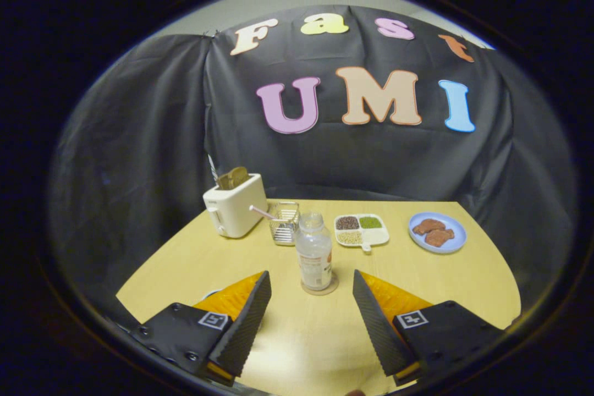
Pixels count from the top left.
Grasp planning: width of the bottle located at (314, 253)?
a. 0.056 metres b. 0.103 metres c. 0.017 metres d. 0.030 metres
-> a
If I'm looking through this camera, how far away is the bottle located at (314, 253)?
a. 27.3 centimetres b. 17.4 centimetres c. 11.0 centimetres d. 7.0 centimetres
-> a
